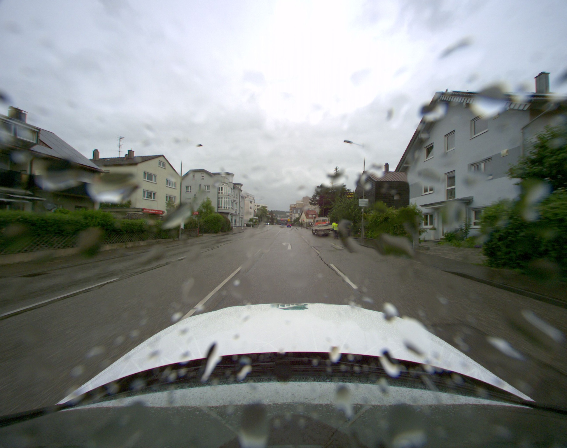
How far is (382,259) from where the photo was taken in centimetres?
886

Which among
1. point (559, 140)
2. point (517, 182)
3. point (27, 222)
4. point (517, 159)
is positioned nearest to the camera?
point (559, 140)

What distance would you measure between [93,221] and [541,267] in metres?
17.3

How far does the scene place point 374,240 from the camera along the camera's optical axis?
53.4ft

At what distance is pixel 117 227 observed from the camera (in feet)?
40.9

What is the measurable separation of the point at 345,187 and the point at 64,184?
136ft

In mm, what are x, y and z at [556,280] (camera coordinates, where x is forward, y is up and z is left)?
(4944, -1335, -6261)

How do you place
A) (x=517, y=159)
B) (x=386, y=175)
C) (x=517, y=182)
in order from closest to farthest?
(x=517, y=159) < (x=517, y=182) < (x=386, y=175)

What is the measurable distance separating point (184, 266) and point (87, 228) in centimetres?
692

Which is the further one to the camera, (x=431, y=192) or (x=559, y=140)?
(x=431, y=192)

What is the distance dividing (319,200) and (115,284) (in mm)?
45527

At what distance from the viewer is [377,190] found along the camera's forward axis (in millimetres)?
27882

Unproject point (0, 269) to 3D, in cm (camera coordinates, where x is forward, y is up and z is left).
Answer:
(733, -158, 992)

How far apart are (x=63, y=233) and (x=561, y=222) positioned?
16.9 meters

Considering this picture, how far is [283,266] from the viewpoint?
7.72m

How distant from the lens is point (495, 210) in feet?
21.1

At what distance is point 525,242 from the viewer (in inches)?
215

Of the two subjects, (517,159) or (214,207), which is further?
(214,207)

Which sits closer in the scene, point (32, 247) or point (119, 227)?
point (32, 247)

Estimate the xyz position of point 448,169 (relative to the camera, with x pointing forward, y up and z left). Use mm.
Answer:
(15688, 3868, -11905)

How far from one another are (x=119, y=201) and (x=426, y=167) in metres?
36.0

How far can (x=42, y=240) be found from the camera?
28.9 ft

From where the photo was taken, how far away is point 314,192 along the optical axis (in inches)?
2370
